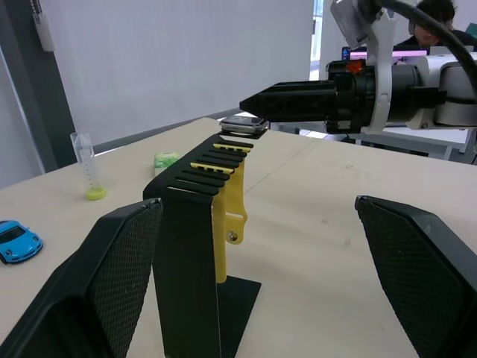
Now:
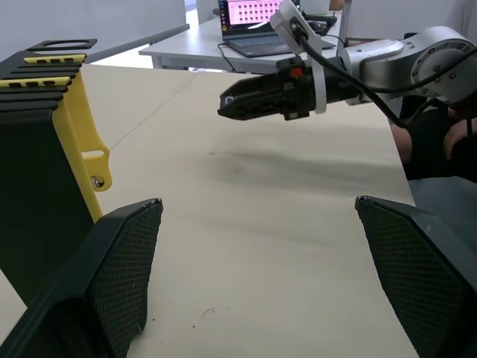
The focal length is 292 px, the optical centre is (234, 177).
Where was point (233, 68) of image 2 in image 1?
[347, 136]
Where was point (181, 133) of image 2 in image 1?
[297, 199]
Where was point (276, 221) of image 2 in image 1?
[385, 308]
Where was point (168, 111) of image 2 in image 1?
[287, 175]
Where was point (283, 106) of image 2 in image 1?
moved
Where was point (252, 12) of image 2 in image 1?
hidden
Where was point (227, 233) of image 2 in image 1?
[334, 308]
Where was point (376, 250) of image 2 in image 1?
on the gripper
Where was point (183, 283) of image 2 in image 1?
[289, 344]
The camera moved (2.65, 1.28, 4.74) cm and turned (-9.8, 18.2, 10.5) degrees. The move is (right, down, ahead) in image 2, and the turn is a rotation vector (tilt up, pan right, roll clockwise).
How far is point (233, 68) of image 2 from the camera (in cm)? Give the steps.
In image 1: (347, 136)
Lens distortion: small
With the camera's turn undone = (347, 136) rotated by (9.8, -18.2, -10.5) degrees = (238, 76)
Disparity in y = 76 - 68 = 8 px, too small to triangulate
Depth by eye ≈ 97.1 cm
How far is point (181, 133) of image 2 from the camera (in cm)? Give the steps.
In image 1: (297, 199)
Lens distortion: small
With the camera's turn undone = (297, 199) rotated by (9.8, -18.2, -10.5) degrees = (202, 146)
Disparity in x = 202 - 181 = 21 px
Pixels from centre = 202 - 234 = -32 px
Depth = (focal length * move right - pixels from centre * move ahead) / disparity = (292 * 2.65 - (-32) * 4.74) / 21 = (773.8 - (-151.68)) / 21 = 925.48 / 21 = 44.1 cm
